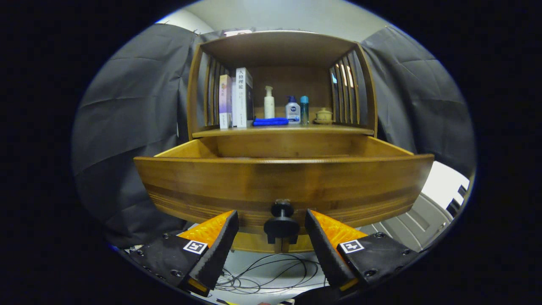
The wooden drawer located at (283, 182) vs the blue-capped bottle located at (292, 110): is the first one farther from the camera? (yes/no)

no

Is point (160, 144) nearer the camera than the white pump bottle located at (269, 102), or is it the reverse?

the white pump bottle located at (269, 102)

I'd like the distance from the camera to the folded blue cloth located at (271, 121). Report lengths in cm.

around 51.2 centimetres

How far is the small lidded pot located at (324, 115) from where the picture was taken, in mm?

around 554 millimetres

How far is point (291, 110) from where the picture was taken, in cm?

around 54.2 centimetres

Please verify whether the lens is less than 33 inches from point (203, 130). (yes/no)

yes

